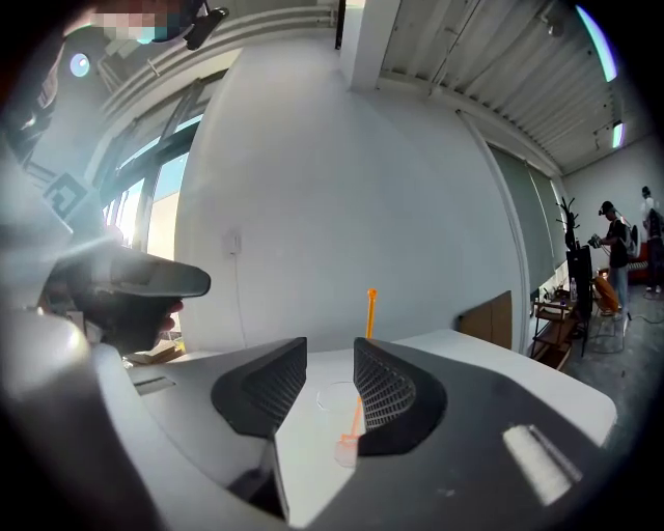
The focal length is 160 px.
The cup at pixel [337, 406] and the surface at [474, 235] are 110.0cm apart.
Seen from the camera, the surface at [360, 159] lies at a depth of 74.5cm.
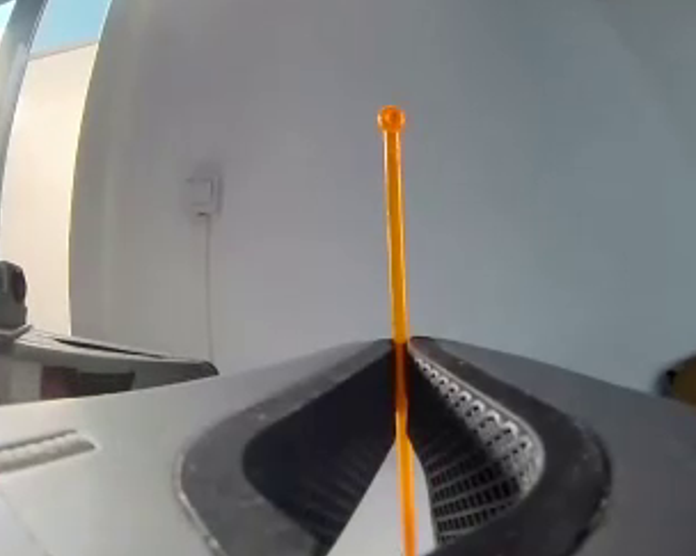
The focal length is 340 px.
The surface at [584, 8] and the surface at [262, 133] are 96.0cm apart.
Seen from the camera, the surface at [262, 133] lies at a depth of 73.7cm.
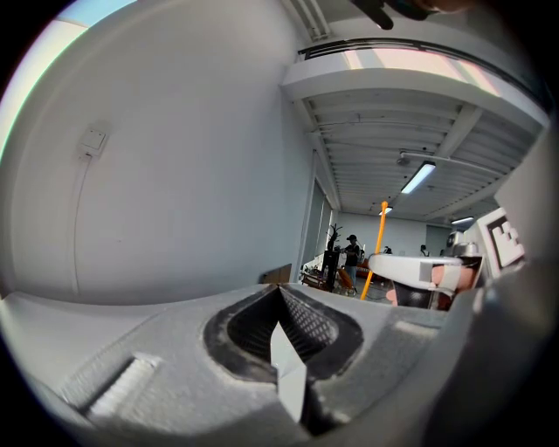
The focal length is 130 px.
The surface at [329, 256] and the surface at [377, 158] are 230.8cm apart.
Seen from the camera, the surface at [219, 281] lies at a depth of 68.7cm.
